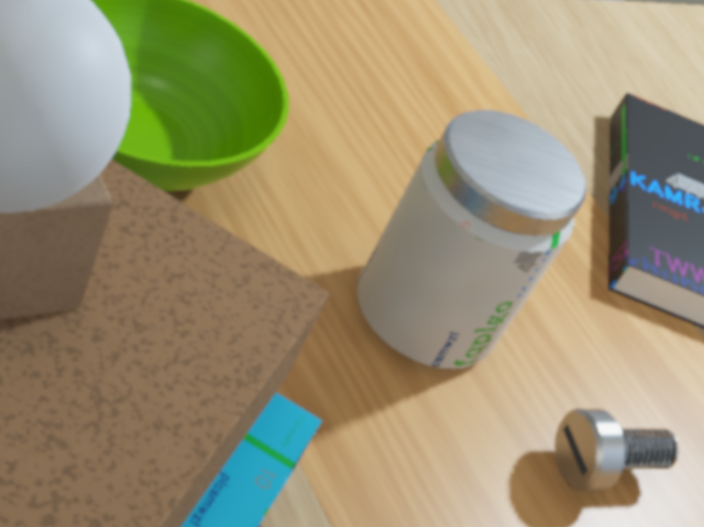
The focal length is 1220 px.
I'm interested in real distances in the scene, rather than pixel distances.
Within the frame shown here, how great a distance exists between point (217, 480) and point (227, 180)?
241mm

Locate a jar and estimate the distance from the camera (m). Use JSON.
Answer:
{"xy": [470, 238], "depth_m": 0.540}

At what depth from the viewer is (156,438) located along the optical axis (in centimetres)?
37.5

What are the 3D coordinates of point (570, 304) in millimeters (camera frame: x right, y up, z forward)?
(120, -22, 675)

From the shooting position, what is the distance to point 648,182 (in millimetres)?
745

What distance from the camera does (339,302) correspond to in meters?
0.612

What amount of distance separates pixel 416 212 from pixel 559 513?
0.154 metres

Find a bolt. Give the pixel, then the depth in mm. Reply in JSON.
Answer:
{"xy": [608, 449], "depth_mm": 559}

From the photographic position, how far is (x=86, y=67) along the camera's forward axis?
310 millimetres

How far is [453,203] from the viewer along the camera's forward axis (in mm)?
542

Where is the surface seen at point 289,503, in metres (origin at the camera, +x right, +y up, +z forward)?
(-0.027, -0.101, 0.519)

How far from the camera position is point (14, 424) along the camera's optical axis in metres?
0.360

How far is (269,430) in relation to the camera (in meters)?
0.460

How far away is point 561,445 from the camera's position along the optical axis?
583 mm
